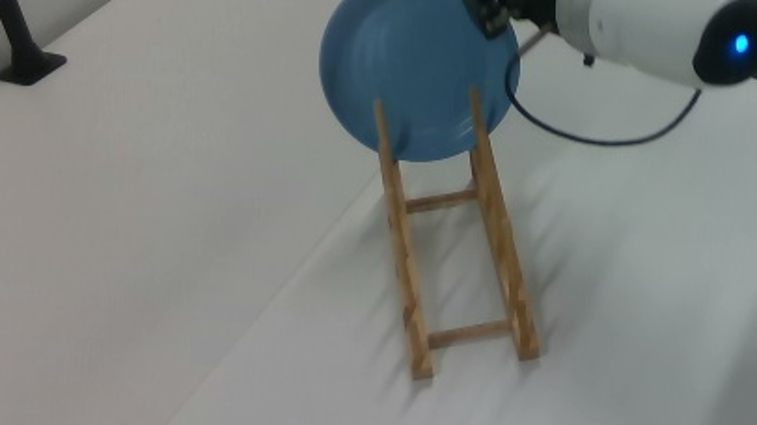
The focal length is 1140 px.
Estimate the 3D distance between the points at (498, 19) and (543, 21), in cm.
5.0
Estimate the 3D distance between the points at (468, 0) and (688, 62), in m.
0.279
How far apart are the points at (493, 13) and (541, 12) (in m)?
0.059
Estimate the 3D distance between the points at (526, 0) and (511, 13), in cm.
2.9
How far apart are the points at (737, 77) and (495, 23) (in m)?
0.258
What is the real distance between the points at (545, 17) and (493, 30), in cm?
5.9
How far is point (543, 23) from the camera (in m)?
0.974
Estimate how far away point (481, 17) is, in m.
0.993
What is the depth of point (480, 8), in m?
1.004
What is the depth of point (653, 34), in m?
0.836
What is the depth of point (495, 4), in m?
1.047
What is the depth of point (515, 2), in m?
0.992
